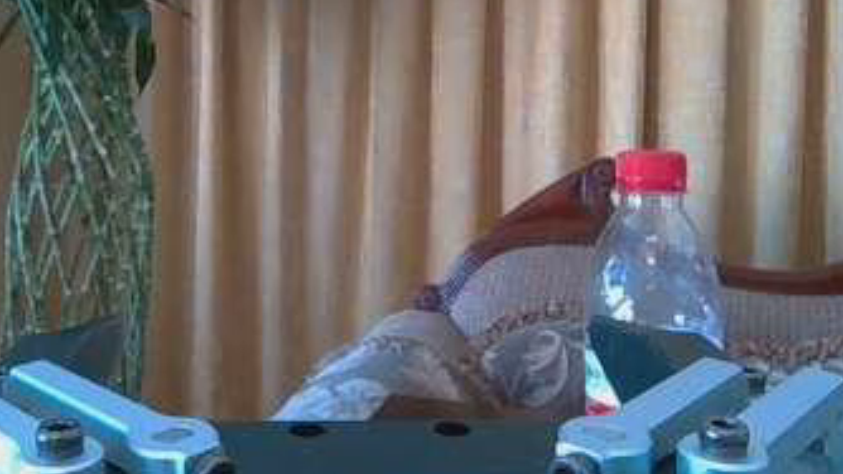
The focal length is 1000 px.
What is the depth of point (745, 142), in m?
2.23
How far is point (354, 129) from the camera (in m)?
2.55
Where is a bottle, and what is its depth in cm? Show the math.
Pixel: (652, 271)
Edge pixels: (594, 283), (718, 283)
Apparent size = 718 - 594 = 124 px
Actual size ≈ 5.5 cm
Depth = focal length · actual size / apparent size = 1000 · 5.5 / 124 = 44.4 cm
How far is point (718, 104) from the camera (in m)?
2.23
